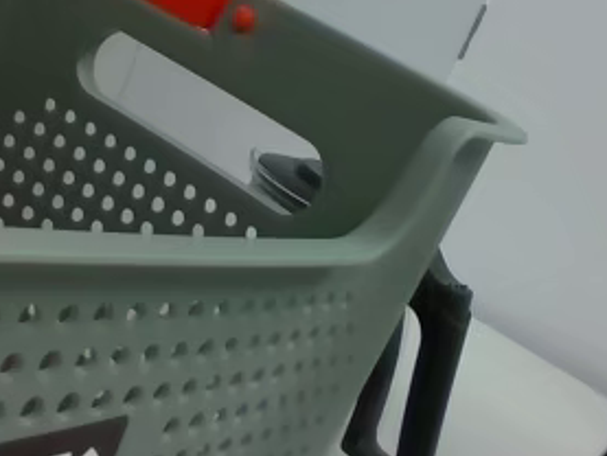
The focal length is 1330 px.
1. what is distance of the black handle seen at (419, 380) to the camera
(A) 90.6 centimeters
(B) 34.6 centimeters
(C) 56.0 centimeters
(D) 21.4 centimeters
C
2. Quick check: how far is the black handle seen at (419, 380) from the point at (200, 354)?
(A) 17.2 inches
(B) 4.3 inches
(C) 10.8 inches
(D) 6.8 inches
C
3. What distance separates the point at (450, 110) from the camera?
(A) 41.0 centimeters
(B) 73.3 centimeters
A
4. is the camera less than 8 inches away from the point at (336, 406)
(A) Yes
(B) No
B
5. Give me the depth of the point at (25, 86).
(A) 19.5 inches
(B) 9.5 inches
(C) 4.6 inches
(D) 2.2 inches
A
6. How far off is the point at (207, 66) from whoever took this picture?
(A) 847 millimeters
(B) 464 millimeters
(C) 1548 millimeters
B
